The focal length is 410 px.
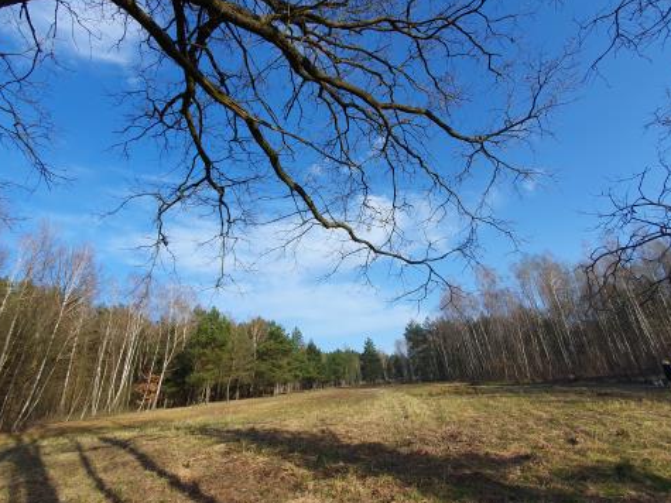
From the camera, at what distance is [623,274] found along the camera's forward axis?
448cm

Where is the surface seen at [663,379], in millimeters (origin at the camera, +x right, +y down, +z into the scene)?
(15943, 6105, 20878)

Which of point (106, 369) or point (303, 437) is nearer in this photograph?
point (303, 437)

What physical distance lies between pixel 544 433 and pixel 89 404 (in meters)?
37.9

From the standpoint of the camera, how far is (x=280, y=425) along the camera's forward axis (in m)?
11.3

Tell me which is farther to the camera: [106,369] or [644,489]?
[106,369]

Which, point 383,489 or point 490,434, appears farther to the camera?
point 490,434

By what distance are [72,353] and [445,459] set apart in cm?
2988

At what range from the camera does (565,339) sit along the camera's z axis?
44421 millimetres

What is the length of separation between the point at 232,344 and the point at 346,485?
138ft

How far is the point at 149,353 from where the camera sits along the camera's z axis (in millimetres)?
44635

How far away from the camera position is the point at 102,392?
37.8 m

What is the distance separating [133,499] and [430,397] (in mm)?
15608

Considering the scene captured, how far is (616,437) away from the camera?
7912 mm

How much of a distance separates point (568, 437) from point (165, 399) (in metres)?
47.6

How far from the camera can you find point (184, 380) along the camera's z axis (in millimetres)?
45432

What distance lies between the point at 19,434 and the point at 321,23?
23.0 metres

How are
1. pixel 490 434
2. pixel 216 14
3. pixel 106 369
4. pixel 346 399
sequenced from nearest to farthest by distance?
pixel 216 14 < pixel 490 434 < pixel 346 399 < pixel 106 369

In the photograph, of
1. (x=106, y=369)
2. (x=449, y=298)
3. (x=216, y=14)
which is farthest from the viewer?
(x=106, y=369)

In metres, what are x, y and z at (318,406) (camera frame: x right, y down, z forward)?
(-0.85, 7.18, 19.88)

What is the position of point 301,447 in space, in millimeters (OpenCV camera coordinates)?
(-685, 3768, 8290)

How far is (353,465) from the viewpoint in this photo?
6745mm

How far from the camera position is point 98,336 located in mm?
35898
